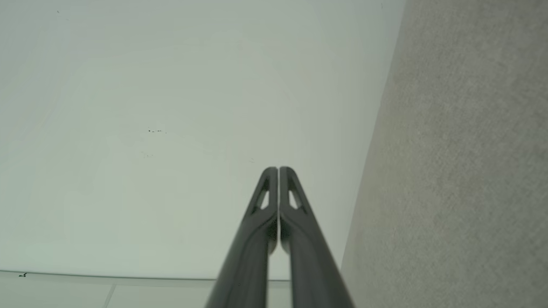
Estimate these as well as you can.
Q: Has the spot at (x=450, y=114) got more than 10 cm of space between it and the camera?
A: yes
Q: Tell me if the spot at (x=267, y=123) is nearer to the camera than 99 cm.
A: yes
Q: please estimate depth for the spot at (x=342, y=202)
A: 79.6 cm
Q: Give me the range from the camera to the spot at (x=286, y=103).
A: 62.2 cm
